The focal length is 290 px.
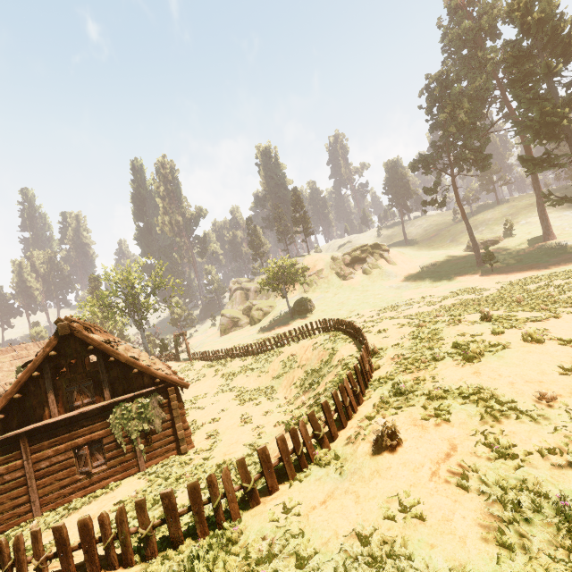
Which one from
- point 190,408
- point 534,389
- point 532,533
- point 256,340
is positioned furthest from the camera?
point 256,340

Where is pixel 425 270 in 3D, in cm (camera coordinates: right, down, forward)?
(2453, -274, 5016)

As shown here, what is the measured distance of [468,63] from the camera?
4409 centimetres

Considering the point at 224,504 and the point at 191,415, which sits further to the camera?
the point at 191,415

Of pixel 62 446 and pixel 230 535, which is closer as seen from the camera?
pixel 230 535

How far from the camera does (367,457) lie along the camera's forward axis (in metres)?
7.36

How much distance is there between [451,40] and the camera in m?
43.8

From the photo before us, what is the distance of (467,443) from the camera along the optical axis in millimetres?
6820

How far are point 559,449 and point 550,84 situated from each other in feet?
154

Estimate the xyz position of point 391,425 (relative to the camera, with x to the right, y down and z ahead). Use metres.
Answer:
(2.73, 3.64, 7.44)

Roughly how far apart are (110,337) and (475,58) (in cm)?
6604

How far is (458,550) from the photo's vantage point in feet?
15.6

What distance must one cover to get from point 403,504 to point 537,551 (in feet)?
6.75

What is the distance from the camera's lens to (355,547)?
517 cm

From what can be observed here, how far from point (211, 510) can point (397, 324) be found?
14.4 m

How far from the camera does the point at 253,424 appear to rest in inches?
638

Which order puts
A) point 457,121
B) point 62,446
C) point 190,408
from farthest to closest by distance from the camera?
point 457,121
point 190,408
point 62,446

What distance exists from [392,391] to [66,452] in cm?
1423

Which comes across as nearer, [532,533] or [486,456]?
[532,533]

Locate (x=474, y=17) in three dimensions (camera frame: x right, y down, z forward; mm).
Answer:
(29190, -41671, 44375)

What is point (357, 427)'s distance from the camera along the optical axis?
29.4ft

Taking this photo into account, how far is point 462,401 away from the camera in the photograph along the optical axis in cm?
802

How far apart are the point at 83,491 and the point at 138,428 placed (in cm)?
308
